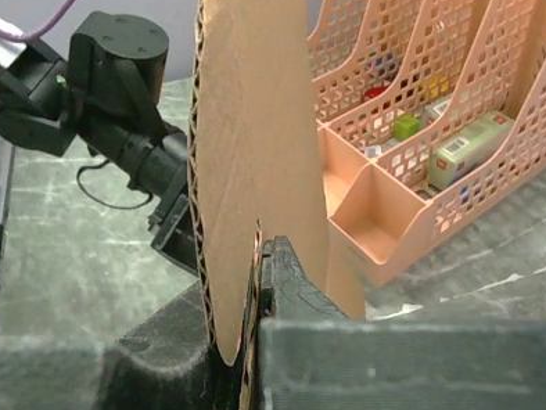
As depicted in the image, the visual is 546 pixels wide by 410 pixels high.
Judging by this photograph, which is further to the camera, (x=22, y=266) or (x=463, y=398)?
(x=22, y=266)

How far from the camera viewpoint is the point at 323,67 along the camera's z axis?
794 mm

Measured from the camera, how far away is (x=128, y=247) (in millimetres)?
643

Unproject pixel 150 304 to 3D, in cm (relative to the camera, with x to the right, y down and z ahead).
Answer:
(-13.0, 10.4, 58.7)

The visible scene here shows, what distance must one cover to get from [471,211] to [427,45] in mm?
212

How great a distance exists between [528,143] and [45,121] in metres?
0.499

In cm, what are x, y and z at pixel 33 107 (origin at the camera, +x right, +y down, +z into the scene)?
(-19.3, -7.9, 43.9)

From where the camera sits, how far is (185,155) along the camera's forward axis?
0.439 m

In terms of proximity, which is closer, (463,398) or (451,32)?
(463,398)

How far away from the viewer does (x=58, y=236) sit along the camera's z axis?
66.4 centimetres

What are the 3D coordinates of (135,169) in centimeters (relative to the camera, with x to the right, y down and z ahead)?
(-11.3, -2.9, 44.9)

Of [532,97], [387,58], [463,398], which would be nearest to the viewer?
[463,398]

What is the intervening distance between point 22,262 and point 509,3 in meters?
0.617

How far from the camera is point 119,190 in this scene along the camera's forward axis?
2.329 ft

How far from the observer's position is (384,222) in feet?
2.030

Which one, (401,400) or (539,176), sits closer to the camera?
(401,400)

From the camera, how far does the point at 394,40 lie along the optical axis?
74.3 cm

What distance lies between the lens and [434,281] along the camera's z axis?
579 mm

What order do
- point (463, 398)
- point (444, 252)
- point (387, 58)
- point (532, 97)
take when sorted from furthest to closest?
point (387, 58) > point (444, 252) > point (532, 97) > point (463, 398)

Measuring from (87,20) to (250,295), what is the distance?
375 millimetres

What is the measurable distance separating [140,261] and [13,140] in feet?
0.716

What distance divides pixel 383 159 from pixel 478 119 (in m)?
0.156

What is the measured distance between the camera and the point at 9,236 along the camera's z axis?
671 mm
